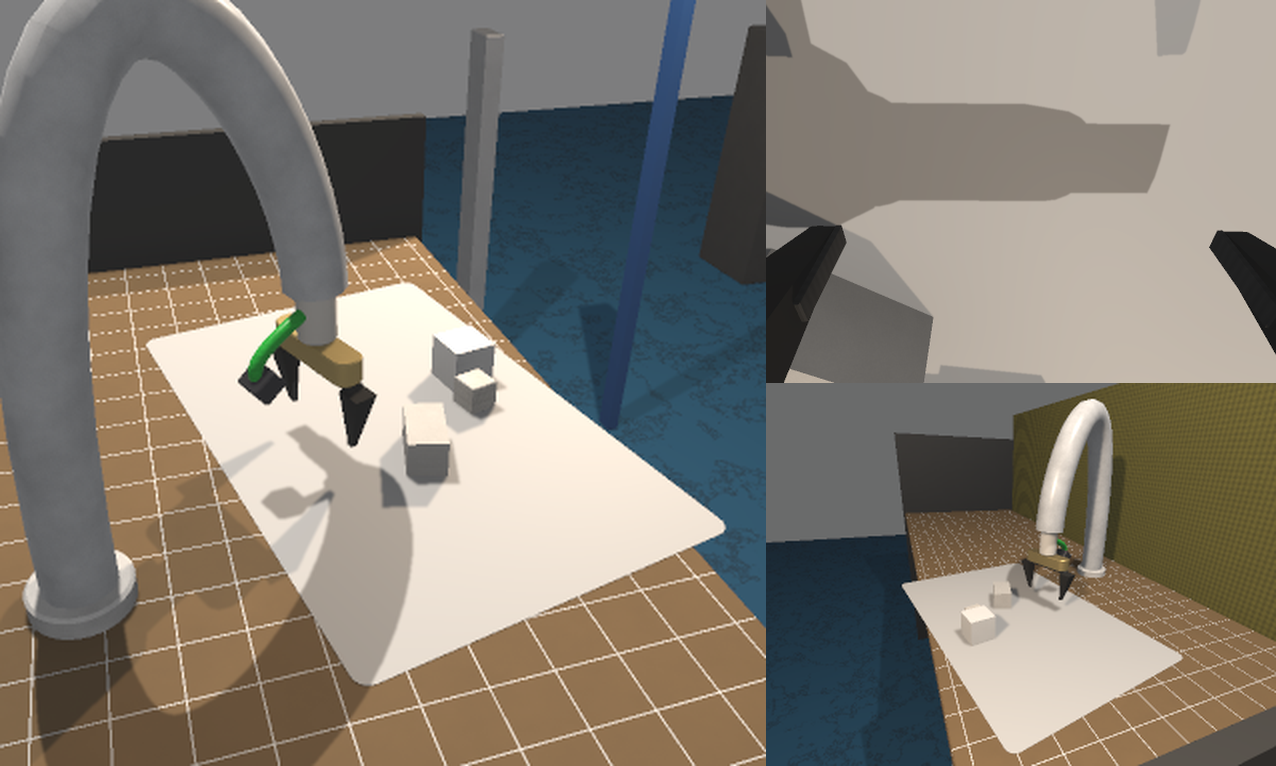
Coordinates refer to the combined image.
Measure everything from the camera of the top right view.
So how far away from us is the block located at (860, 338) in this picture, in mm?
Approximately 135 millimeters
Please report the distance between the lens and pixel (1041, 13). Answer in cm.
Approximately 9.3 centimeters
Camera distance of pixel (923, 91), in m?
Approximately 0.103 meters
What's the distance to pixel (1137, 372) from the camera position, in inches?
Approximately 8.0 inches
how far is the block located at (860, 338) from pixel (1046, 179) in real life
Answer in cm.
Approximately 9.3 centimeters
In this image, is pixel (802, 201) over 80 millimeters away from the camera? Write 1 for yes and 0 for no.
1
